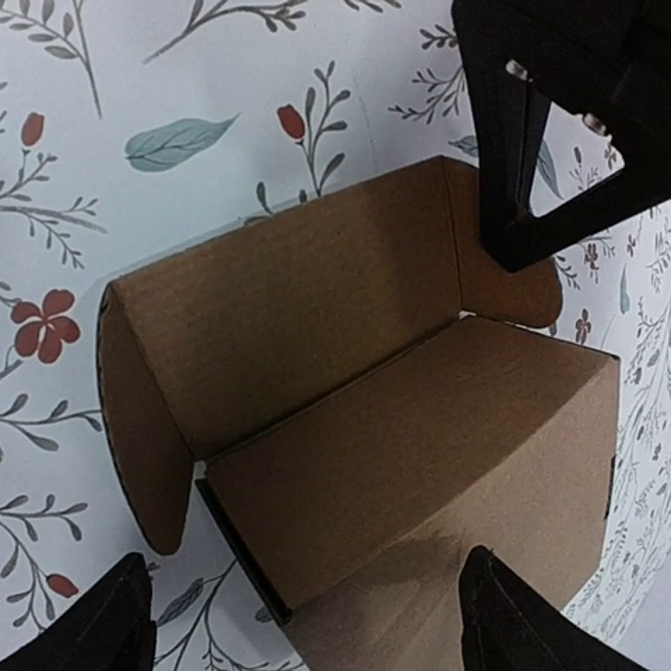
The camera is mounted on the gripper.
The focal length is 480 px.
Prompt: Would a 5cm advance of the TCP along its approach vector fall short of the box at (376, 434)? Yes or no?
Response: no

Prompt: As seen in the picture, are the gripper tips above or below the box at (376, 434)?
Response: The gripper tips appear below the box at (376, 434) in the picture.

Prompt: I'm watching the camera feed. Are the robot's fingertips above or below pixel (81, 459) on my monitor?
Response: The robot's fingertips appear below pixel (81, 459) in the picture.

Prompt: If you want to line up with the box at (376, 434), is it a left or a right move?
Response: The answer is right.

